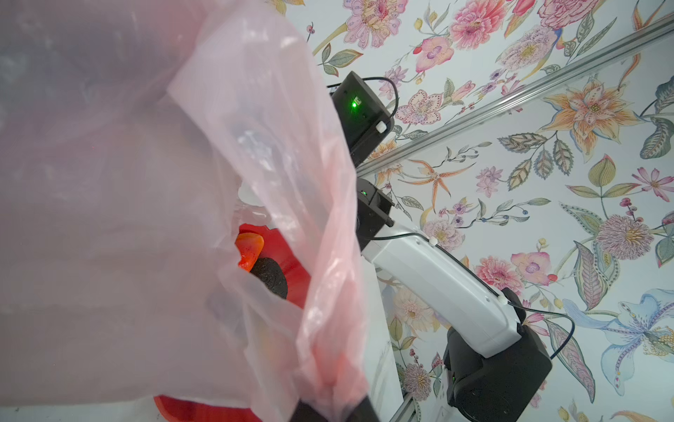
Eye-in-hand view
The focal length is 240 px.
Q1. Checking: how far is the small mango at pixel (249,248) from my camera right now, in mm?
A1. Approximately 303 mm.

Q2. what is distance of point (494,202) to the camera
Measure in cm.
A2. Maybe 74.2 cm.

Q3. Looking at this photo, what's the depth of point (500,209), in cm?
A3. Depth: 73.0 cm.

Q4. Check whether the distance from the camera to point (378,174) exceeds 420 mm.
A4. Yes.

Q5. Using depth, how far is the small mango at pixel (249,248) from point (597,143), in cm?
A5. My estimate is 92.3 cm.

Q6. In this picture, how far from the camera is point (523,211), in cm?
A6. 69.8 cm.

